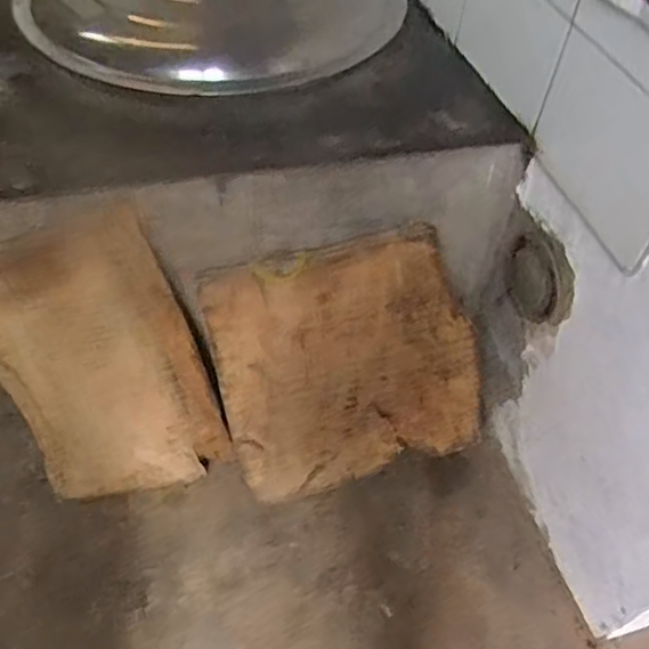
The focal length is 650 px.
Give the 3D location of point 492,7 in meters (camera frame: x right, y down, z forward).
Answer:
(0.301, -0.569, 1.191)

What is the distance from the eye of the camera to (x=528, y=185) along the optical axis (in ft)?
3.77

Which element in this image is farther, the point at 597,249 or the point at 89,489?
the point at 89,489

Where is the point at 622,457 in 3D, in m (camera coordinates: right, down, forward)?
(0.475, 0.214, 1.029)

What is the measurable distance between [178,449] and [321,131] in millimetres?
659

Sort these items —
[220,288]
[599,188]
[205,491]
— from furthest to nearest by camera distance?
1. [205,491]
2. [220,288]
3. [599,188]

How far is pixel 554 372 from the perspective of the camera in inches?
45.78

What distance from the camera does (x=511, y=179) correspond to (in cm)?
114.5

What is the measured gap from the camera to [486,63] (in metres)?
1.23

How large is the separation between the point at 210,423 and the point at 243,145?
56.2cm

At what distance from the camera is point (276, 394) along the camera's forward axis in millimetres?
1189

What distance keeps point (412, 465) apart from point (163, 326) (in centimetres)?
63.2

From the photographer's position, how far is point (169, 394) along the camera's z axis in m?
1.17

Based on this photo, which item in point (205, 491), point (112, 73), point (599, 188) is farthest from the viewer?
point (205, 491)

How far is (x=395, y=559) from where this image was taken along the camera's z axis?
1305 mm

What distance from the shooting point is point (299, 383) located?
1198 mm

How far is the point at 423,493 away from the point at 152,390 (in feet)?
2.01

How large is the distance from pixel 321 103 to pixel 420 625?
3.274 feet

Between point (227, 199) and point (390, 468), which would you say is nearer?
point (227, 199)

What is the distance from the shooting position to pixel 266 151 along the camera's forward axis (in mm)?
1085

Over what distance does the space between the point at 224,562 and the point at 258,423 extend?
1.019 ft

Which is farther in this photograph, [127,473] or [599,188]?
[127,473]

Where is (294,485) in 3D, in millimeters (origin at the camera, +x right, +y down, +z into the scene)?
(-60, 327, 1297)
